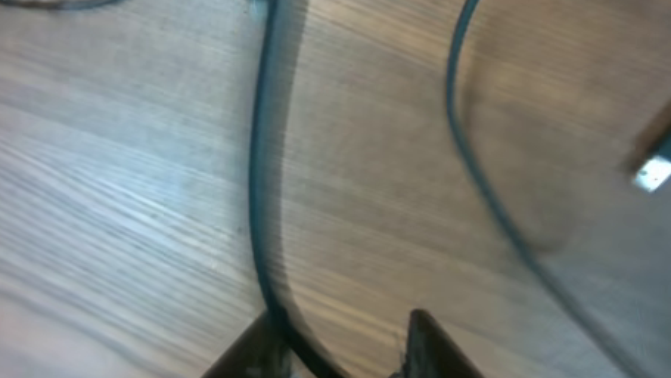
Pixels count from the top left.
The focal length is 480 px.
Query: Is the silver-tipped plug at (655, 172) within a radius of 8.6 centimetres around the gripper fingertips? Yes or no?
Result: No.
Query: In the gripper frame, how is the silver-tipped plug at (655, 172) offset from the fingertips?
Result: Right 13.4 centimetres, down 2.4 centimetres, forward 11.7 centimetres.
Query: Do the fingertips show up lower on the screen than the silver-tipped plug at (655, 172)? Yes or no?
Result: Yes.
